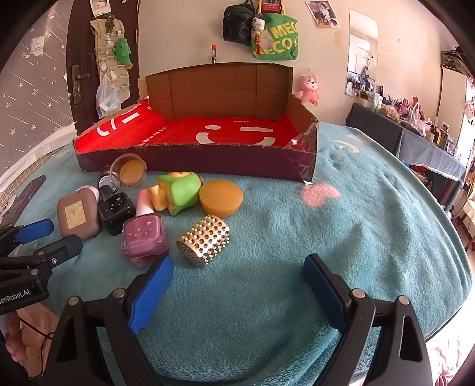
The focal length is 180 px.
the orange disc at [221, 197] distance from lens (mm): 148
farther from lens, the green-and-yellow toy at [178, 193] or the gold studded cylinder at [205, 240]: green-and-yellow toy
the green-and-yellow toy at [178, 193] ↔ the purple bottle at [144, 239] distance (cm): 4.6
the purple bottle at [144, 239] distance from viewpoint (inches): 4.4
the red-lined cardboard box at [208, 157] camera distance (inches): 7.2
